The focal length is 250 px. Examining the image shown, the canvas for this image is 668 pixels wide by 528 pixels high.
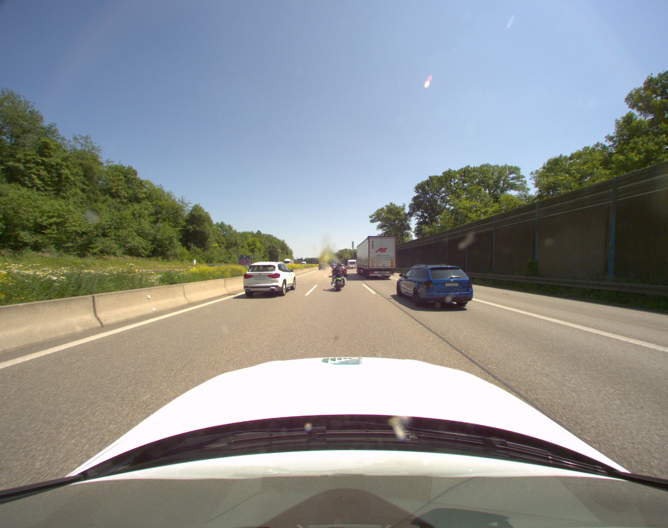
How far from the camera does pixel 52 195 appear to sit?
31902mm

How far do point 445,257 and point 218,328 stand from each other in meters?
25.6

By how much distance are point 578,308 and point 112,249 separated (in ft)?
159

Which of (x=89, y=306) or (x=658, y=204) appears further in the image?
(x=658, y=204)

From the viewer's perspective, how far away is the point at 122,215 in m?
38.6

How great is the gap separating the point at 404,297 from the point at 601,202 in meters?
9.76

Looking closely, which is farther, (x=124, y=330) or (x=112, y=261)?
(x=112, y=261)

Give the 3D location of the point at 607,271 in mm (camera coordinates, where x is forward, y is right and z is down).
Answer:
(10827, 11621, 393)

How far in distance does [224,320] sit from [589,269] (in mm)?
15542

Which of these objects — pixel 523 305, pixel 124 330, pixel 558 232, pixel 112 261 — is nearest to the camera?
pixel 124 330

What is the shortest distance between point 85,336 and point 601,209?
1858 cm

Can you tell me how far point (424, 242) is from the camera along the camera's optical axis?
3375cm

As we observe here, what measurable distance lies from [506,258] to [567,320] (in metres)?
12.3

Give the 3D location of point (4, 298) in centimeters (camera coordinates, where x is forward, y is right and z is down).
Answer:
(485, -649, 69)

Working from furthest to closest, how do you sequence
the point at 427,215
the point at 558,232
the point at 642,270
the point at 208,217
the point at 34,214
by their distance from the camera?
the point at 427,215 > the point at 208,217 > the point at 34,214 > the point at 558,232 > the point at 642,270

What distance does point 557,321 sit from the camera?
628 centimetres

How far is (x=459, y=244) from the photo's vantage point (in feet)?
78.8

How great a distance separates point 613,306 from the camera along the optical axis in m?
8.28

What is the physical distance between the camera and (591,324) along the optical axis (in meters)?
5.99

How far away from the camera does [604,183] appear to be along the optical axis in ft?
36.2

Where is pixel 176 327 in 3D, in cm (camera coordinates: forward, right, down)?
(625, -406, 160)

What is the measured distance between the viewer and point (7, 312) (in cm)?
460

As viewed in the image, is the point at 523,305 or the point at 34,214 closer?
the point at 523,305
